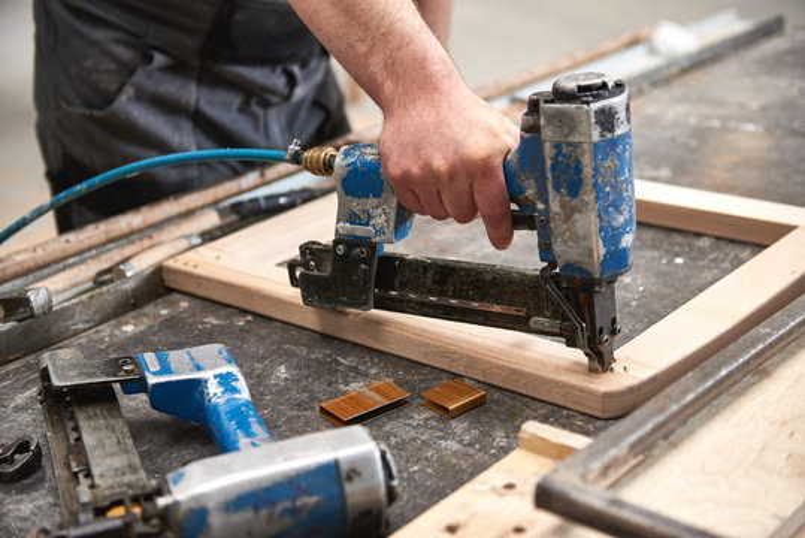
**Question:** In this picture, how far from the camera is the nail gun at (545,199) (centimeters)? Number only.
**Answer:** 90.3

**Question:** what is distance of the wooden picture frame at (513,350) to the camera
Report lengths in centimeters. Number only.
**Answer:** 96.4

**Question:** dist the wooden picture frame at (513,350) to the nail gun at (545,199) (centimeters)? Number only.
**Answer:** 12.0

